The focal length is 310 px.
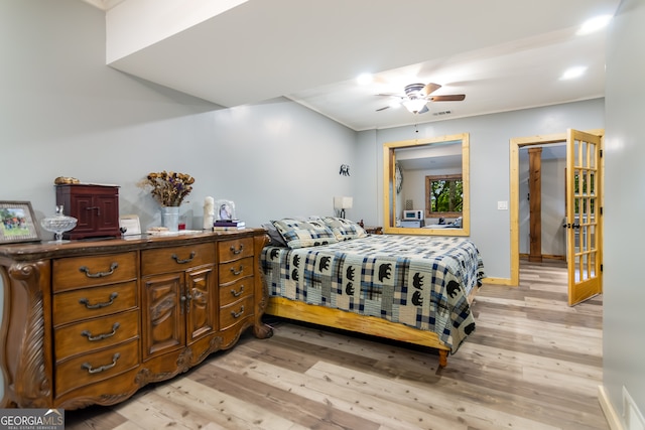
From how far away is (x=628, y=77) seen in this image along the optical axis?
1419 mm

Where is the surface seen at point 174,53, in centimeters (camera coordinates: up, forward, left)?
(112, 217, 103)

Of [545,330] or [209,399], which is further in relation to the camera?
[545,330]

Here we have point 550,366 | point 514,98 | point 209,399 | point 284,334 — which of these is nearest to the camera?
point 209,399

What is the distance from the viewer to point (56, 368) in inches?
59.0

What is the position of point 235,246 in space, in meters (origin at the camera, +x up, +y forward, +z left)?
(-0.25, 2.51, 0.70)

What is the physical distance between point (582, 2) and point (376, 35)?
109cm

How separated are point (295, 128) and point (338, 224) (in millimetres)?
1452

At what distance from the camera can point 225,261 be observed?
241 cm

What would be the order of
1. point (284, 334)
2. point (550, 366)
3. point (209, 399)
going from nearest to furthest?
point (209, 399), point (550, 366), point (284, 334)

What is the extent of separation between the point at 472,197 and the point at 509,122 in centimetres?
123

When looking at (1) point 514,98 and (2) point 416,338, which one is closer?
(2) point 416,338

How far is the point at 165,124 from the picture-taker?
268cm

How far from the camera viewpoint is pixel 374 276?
2.46 metres

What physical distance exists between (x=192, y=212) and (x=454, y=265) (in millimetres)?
2328

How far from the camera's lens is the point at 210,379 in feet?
6.88

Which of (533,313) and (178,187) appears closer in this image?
(178,187)

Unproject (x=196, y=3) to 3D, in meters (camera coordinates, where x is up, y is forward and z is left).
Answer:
(1.25, 1.85, 0.75)

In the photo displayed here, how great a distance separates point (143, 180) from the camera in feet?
8.25

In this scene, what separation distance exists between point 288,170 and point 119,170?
2.13 meters

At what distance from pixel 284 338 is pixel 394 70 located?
2883 millimetres

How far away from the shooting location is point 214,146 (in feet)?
10.3

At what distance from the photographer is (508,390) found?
194cm
